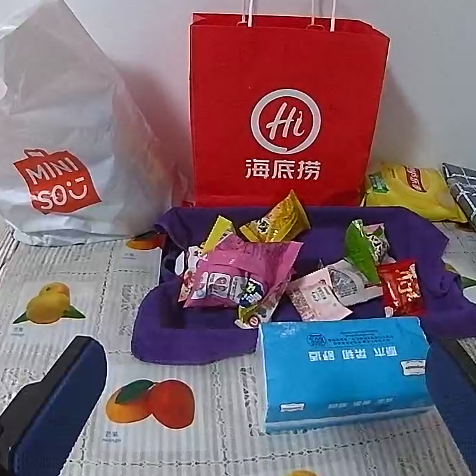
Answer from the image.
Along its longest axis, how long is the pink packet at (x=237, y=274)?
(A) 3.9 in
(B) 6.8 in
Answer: (A) 3.9 in
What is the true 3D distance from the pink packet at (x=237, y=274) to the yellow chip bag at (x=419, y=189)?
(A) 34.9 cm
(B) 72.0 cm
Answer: (A) 34.9 cm
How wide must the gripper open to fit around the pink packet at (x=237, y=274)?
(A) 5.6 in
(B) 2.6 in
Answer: (B) 2.6 in
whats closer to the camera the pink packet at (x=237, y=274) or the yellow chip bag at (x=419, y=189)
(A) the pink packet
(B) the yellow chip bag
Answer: (A) the pink packet
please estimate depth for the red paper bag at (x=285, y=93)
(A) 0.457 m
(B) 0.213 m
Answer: (A) 0.457 m
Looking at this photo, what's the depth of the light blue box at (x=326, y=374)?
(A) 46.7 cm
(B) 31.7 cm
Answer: (B) 31.7 cm
